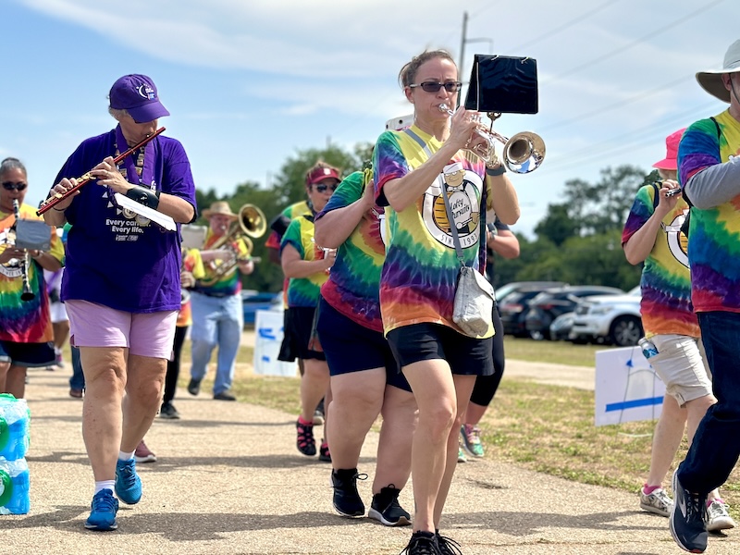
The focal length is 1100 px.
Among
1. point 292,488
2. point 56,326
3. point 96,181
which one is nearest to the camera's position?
point 96,181

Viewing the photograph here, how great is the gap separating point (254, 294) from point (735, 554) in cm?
3958

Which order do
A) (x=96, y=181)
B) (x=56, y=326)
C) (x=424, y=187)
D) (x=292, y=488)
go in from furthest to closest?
(x=56, y=326)
(x=292, y=488)
(x=96, y=181)
(x=424, y=187)

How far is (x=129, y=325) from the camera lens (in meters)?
5.46

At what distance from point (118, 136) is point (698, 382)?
320cm

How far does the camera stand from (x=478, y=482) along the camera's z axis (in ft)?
22.4

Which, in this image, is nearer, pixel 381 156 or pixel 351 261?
pixel 381 156

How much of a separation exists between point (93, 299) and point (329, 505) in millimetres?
1728

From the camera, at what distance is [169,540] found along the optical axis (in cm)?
493

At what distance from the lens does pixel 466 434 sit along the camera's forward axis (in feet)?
25.9

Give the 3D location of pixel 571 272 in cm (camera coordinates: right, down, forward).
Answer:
(1438, -36, 7856)

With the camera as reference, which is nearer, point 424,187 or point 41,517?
point 424,187

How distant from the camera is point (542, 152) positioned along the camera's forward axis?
443 cm

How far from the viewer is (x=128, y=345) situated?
543 cm

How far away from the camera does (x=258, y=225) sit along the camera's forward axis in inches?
504

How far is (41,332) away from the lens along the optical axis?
7.25 meters

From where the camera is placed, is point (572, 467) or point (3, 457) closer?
point (3, 457)

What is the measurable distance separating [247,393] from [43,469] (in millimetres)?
6602

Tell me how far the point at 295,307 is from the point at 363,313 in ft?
9.27

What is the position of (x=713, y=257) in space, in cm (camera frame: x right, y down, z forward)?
(142, -8, 454)

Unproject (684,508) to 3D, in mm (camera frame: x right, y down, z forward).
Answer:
(1332, 976, 4648)

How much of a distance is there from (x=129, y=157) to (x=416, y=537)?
2.39 m

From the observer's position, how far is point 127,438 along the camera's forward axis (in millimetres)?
5727
